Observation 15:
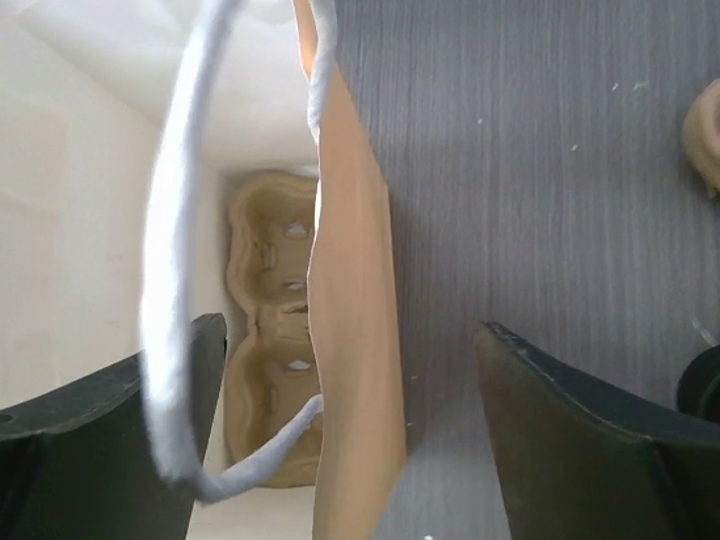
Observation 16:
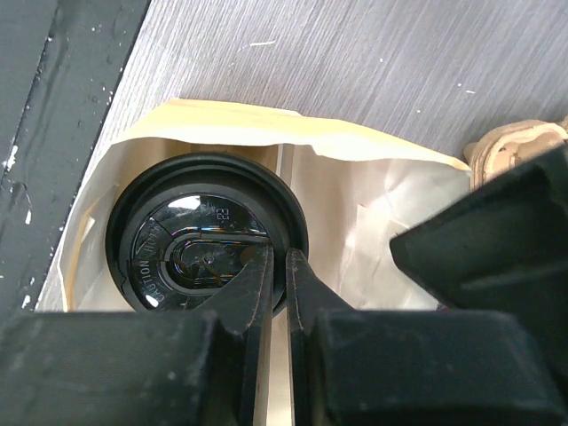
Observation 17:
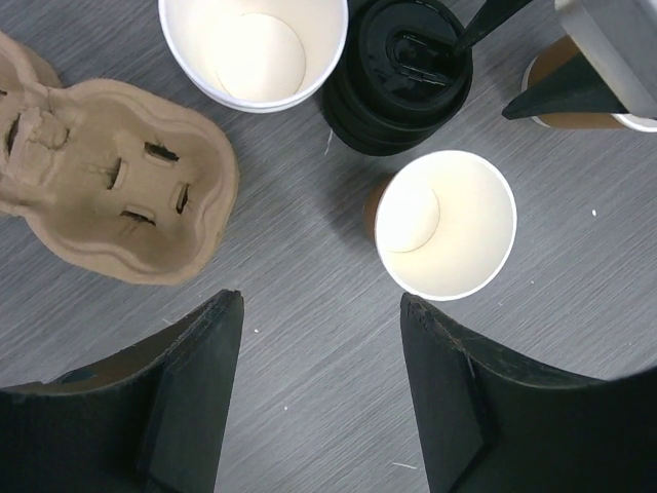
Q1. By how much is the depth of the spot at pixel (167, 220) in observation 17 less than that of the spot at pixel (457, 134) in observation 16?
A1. 14.0 cm

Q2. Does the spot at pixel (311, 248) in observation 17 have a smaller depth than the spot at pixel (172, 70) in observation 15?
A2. no

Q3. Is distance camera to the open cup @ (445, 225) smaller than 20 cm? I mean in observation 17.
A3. no

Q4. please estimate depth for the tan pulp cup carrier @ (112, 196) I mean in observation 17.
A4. 25.9 cm

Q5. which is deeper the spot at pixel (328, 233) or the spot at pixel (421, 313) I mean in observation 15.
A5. the spot at pixel (421, 313)

